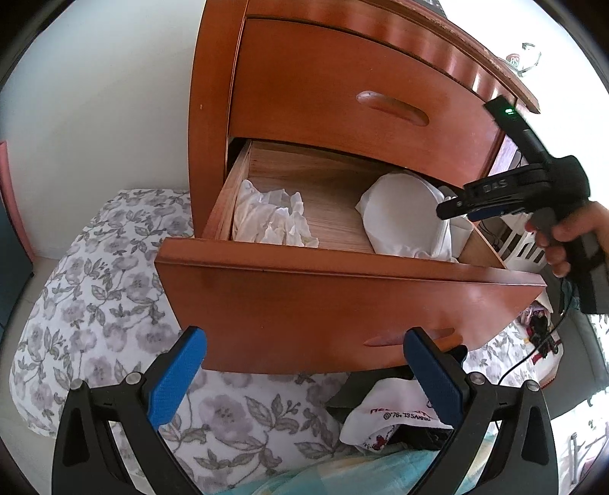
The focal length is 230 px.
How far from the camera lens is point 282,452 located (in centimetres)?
23.5

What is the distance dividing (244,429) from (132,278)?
1.145ft

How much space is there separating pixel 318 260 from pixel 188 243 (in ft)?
0.213

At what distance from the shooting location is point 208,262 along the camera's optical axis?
102mm

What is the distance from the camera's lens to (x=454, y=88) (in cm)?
18.9

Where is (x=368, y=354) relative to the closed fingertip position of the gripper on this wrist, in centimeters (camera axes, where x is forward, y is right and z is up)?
(6.2, 5.8, -4.9)

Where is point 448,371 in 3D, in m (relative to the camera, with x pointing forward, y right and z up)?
(0.069, 0.055, -0.042)

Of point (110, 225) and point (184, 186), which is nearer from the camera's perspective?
point (110, 225)

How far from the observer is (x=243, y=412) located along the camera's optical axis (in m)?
0.267

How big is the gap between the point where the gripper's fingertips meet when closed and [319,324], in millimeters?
18

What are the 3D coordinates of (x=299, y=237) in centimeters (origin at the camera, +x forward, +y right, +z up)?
(23.9, -0.4, 2.5)

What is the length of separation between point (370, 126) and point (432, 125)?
0.291 feet

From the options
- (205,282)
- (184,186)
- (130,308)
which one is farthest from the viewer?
(184,186)

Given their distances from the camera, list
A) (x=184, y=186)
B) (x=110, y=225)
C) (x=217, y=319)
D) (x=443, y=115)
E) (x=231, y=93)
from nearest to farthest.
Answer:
1. (x=217, y=319)
2. (x=231, y=93)
3. (x=443, y=115)
4. (x=110, y=225)
5. (x=184, y=186)

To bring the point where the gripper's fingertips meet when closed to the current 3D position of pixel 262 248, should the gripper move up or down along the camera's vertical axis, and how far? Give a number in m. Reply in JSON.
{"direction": "up", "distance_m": 0.041}

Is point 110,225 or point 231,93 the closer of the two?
point 231,93

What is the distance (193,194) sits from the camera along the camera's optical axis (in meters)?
0.272

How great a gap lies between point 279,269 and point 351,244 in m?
0.205

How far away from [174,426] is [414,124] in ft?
1.673

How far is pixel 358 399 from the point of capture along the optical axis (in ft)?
0.831

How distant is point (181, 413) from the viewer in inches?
9.51

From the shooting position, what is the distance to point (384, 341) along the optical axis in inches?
6.91

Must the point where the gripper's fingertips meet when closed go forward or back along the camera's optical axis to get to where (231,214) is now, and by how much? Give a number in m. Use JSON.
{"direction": "forward", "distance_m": 0.096}

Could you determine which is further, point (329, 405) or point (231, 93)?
point (329, 405)

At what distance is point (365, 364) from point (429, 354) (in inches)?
5.64

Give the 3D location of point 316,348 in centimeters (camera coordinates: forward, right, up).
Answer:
(17.0, 1.0, -6.7)

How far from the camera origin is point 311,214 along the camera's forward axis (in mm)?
329
